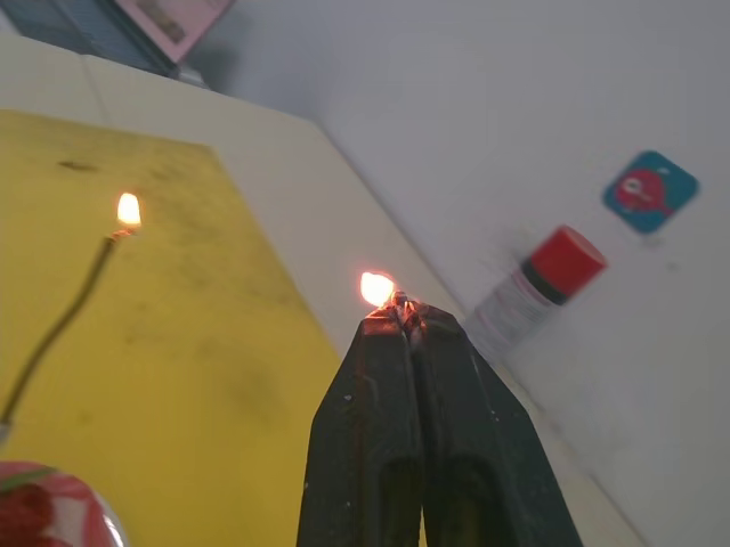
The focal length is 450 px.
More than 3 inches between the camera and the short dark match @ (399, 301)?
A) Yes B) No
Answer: A) Yes
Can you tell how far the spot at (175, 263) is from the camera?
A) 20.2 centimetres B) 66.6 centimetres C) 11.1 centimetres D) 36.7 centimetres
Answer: D) 36.7 centimetres
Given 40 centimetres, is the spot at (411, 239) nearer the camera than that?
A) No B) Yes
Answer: A) No
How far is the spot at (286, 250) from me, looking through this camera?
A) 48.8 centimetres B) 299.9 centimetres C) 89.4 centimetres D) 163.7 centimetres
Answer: A) 48.8 centimetres
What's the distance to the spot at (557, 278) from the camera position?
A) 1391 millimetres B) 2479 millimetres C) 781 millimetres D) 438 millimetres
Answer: D) 438 millimetres
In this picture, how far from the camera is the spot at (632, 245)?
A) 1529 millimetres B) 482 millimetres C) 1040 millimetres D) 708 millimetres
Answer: B) 482 millimetres
